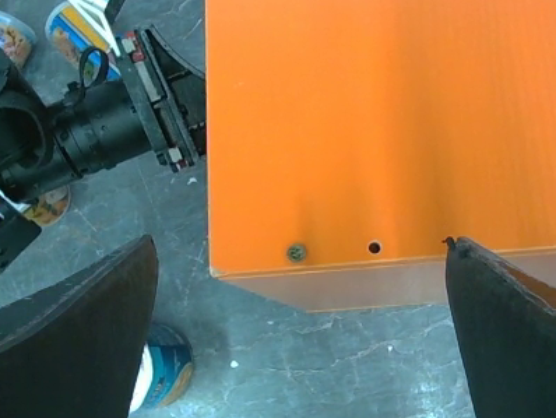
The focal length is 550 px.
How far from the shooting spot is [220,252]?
23.0 cm

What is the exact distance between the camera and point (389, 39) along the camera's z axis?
237 millimetres

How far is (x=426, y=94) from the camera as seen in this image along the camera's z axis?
0.751 ft

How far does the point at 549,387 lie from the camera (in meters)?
0.09

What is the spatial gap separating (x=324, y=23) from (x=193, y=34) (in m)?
0.45

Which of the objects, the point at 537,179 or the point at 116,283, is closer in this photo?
the point at 116,283

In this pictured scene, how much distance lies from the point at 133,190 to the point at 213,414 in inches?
10.10

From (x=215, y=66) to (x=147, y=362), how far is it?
0.30 metres

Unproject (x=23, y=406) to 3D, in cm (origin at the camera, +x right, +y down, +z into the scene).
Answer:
(-3.8, 2.9, 8.3)

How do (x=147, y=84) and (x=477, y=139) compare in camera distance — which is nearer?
(x=477, y=139)

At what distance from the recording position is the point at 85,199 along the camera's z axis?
2.075ft

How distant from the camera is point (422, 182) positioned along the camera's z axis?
0.22 meters

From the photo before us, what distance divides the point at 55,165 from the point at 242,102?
0.19m

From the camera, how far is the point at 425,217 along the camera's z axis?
21.8 cm

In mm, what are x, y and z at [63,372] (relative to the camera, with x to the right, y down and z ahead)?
(-37, 28, 97)

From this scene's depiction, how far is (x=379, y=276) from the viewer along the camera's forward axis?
252 millimetres

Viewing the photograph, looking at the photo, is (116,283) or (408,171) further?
(408,171)

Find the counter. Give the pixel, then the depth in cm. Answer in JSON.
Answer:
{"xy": [461, 55], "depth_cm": 23.0}
